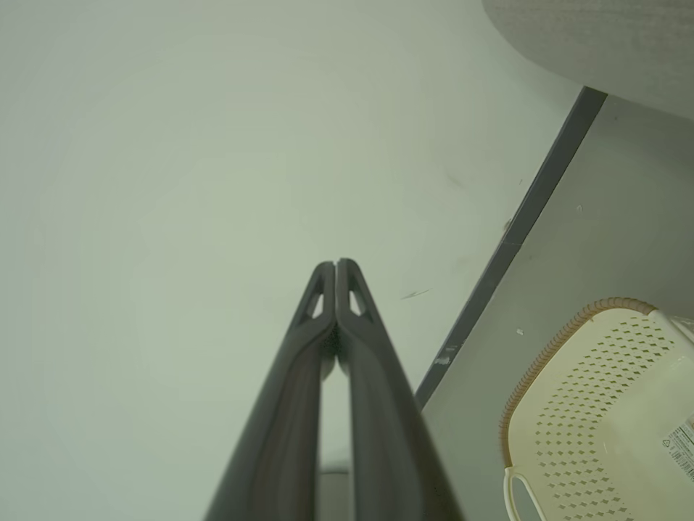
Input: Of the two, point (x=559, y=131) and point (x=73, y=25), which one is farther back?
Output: My answer is point (x=559, y=131).
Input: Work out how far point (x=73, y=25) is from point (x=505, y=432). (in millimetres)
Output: About 717 mm.
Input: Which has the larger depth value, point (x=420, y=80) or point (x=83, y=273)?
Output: That's point (x=83, y=273).
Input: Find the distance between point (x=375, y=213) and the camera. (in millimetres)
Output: 607 mm, roughly.
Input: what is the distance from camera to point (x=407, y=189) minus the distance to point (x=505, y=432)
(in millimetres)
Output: Approximately 107 mm.
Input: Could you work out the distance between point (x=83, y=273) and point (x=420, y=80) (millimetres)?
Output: Straight line: 606 mm.
